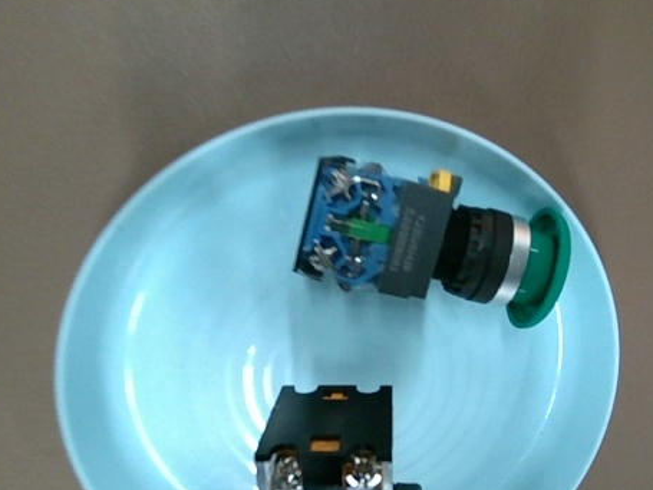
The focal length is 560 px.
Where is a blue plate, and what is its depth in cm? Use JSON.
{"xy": [191, 318], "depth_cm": 18.6}
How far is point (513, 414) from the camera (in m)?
0.21
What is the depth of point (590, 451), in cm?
20.5
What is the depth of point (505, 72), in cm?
17.8
